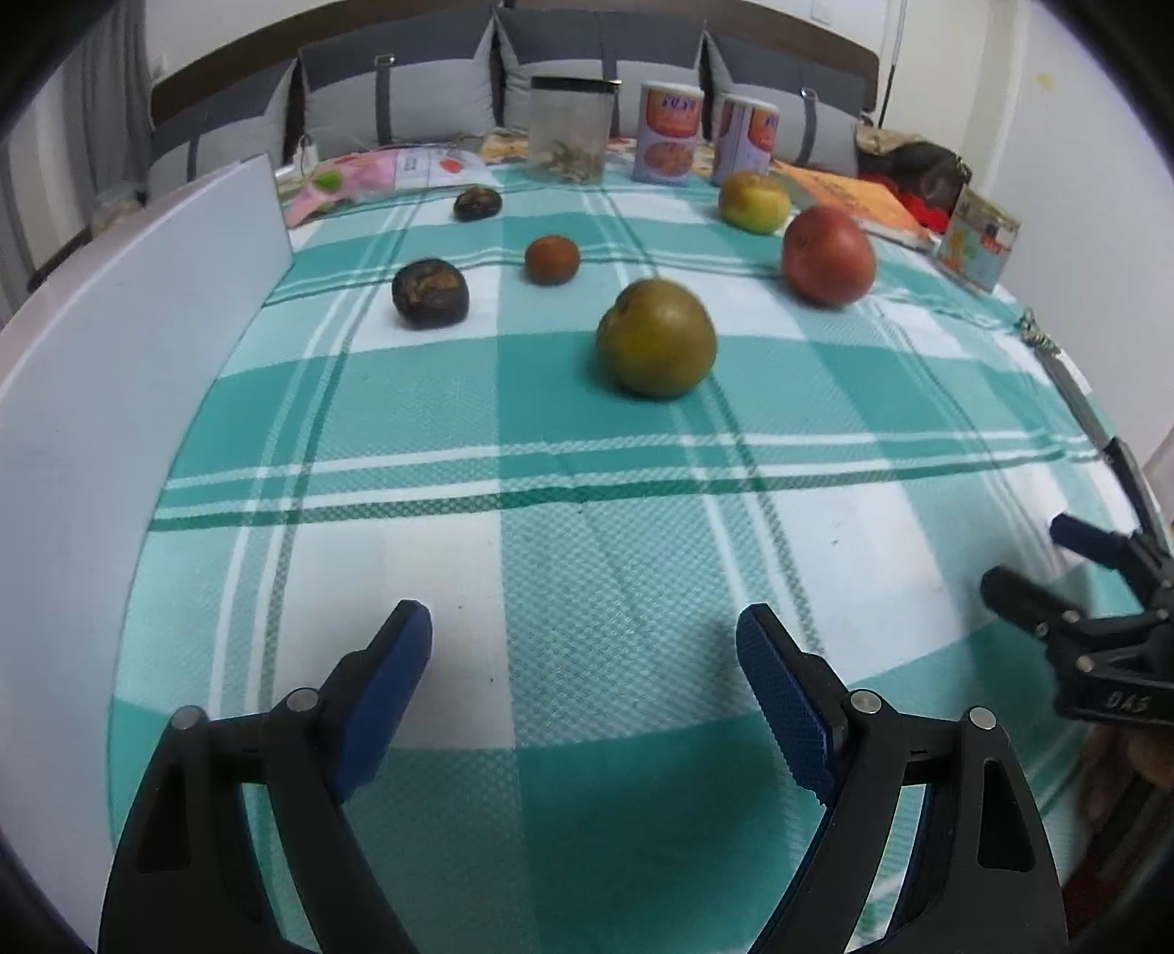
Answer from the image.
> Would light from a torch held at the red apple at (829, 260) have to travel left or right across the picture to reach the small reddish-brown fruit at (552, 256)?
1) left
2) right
1
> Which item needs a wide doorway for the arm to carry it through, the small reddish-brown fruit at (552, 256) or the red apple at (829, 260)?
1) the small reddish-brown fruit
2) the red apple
2
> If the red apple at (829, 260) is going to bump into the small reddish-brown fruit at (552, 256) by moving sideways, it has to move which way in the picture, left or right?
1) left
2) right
1
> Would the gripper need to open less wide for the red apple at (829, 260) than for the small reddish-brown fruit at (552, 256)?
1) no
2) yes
1
